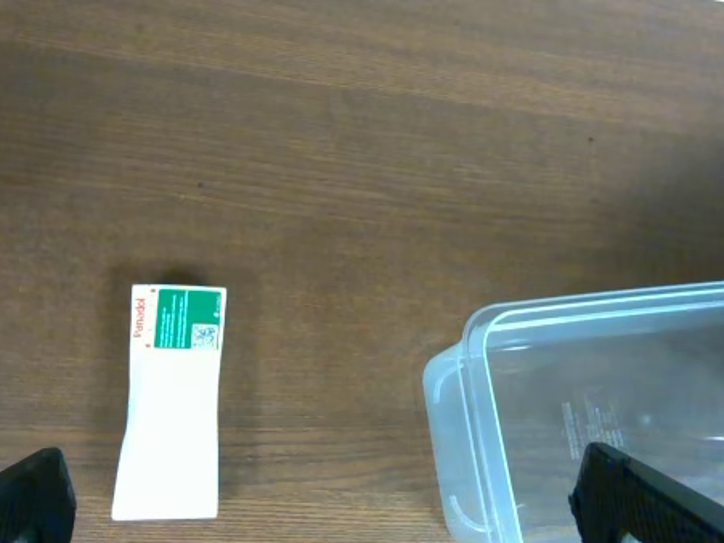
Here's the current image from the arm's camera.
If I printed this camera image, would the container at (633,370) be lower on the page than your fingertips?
No
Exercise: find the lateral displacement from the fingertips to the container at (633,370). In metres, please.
Right: 0.207 m
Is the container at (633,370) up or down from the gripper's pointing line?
Down
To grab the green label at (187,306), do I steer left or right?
Left
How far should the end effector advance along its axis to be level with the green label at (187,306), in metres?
0.180 m
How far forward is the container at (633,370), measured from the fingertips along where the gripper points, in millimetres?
222 mm
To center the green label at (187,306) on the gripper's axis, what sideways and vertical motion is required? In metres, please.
Left: 0.077 m, down: 0.060 m
